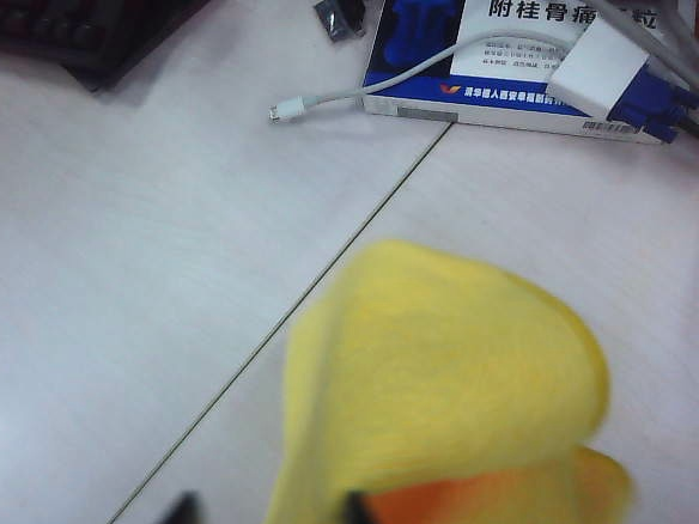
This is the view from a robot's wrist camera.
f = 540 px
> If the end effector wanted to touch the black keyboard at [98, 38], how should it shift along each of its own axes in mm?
160 millimetres left; 27 millimetres up; 364 millimetres forward
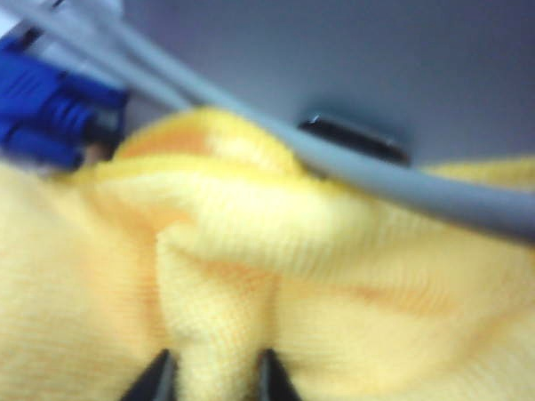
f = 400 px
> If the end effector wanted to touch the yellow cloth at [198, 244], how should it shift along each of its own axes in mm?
3 millimetres left; 28 millimetres up; 6 millimetres forward
